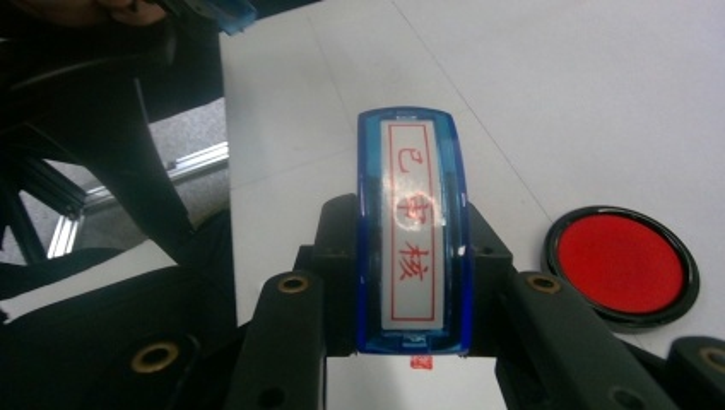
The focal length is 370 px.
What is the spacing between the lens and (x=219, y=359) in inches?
2.51

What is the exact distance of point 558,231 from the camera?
205 millimetres

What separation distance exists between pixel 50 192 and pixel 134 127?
1210 mm

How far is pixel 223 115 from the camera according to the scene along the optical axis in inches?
59.67

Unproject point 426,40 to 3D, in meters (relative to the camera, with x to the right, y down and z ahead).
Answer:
(0.062, -0.157, 0.354)

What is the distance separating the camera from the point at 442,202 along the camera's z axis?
0.079 meters

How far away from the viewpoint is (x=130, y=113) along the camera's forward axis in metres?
0.355

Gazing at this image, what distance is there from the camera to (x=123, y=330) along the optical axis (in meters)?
0.239

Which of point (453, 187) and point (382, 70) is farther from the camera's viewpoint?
point (382, 70)

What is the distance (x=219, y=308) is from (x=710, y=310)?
28.2 centimetres

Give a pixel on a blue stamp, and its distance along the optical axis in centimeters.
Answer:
(412, 231), 7.7 centimeters

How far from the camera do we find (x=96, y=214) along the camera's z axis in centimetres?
134.6

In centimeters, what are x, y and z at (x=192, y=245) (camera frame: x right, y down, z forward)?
(-18.1, 4.4, 39.6)

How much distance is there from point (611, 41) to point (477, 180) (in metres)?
0.181

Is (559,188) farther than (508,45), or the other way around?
(508,45)

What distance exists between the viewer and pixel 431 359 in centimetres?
19.2

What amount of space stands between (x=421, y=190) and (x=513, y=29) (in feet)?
1.075

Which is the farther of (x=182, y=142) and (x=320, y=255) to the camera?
(x=182, y=142)
